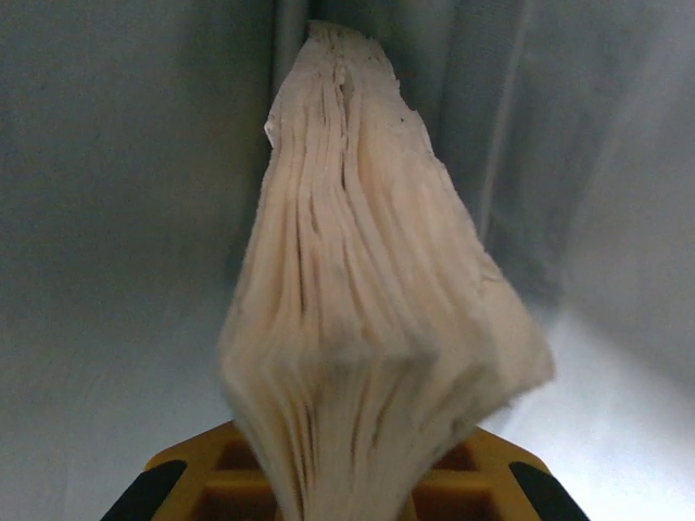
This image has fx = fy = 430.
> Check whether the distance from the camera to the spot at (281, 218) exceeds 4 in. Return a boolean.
false
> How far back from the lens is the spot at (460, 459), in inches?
about 2.5 in
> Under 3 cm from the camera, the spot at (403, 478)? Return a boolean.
false
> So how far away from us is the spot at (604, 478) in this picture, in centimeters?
about 13.9 cm
